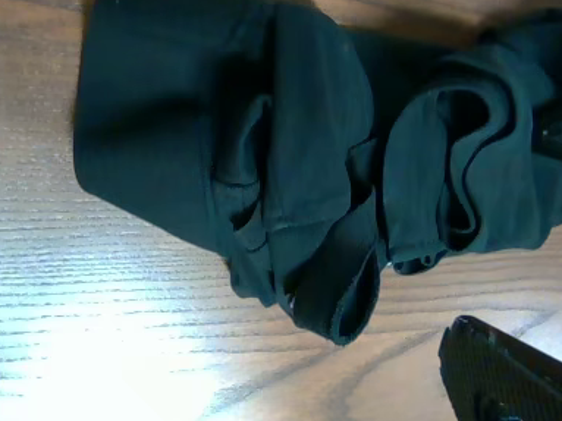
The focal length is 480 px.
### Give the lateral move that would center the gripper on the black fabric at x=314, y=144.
Laterally, the black fabric at x=314, y=144 lies away from the gripper tips by 43 mm to the right.

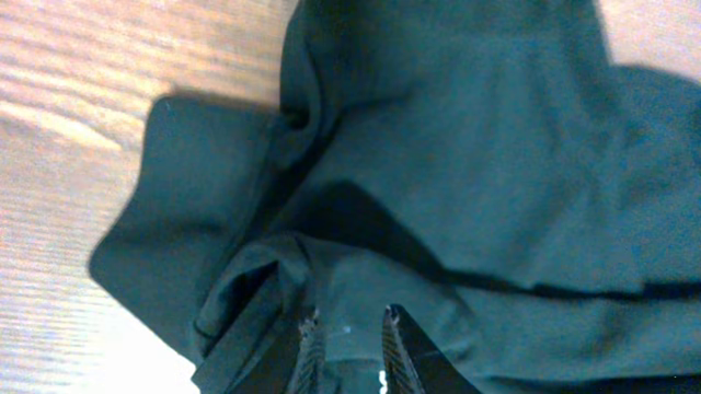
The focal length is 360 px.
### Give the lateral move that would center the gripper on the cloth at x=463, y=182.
Laterally, the cloth at x=463, y=182 lies away from the gripper tips by 76 mm to the right.

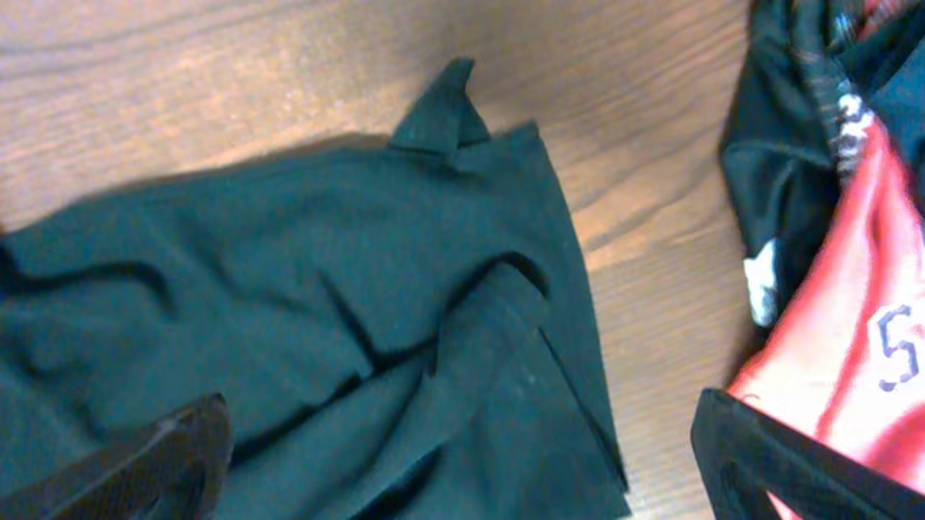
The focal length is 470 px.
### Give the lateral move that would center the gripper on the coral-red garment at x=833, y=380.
Laterally, the coral-red garment at x=833, y=380 lies away from the gripper tips by 198 mm to the right.

